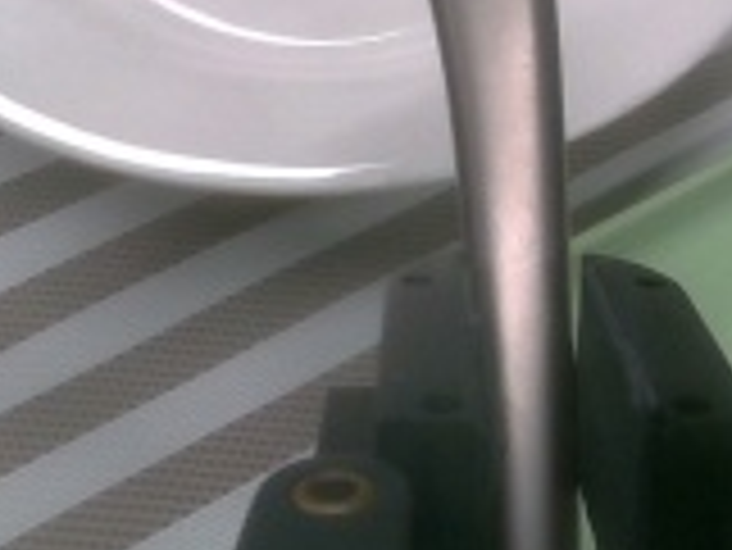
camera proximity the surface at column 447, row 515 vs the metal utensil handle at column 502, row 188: The surface at column 447, row 515.
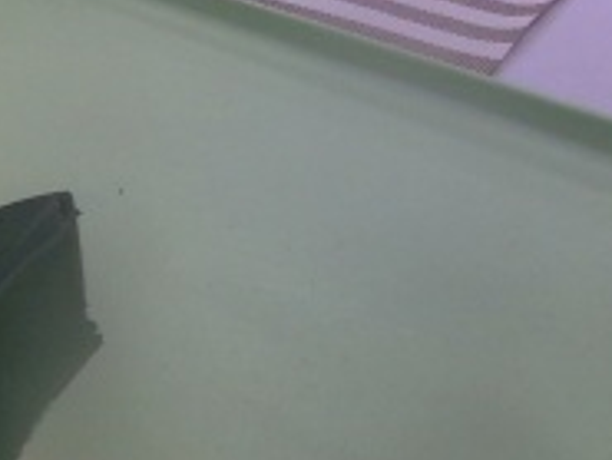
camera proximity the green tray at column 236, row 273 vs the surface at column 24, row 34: The green tray at column 236, row 273.
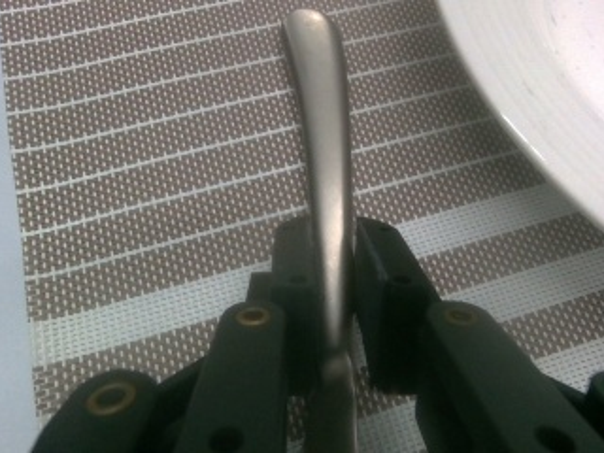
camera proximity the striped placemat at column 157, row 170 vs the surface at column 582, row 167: The surface at column 582, row 167.
